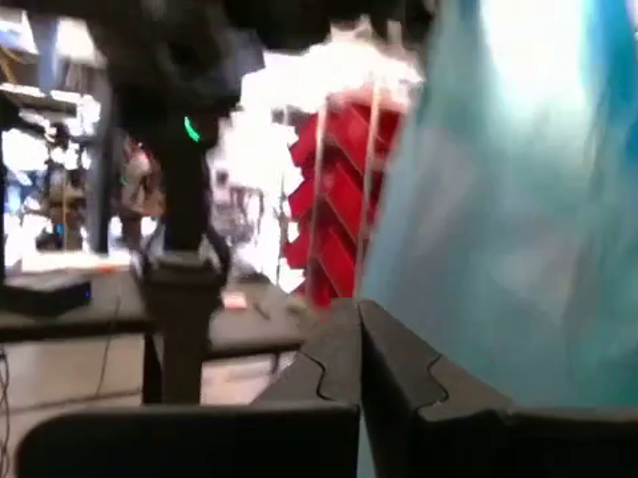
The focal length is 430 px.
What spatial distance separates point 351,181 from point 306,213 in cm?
41.9

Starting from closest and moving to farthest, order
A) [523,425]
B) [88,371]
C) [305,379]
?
[523,425]
[305,379]
[88,371]

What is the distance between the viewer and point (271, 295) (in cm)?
132.2

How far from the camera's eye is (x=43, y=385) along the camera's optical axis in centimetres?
243.1

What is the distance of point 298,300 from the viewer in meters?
1.285

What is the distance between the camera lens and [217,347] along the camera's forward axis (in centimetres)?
94.2

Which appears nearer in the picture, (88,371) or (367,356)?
(367,356)

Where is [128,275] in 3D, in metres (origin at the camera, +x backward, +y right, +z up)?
(-1.067, -0.472, -0.091)

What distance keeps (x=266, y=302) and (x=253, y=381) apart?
1.557m

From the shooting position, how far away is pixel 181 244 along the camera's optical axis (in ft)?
1.526

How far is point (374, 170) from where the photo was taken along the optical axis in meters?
2.102

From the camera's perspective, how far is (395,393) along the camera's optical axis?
0.069 meters

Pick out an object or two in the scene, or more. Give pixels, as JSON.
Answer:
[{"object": "teal film", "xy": [533, 199]}]

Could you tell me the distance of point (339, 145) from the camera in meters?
2.333

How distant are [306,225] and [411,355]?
2478 millimetres

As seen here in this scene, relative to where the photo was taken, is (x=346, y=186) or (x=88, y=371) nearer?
(x=346, y=186)

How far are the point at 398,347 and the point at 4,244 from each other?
0.941m

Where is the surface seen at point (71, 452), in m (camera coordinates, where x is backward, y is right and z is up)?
(-0.034, -0.020, -0.017)
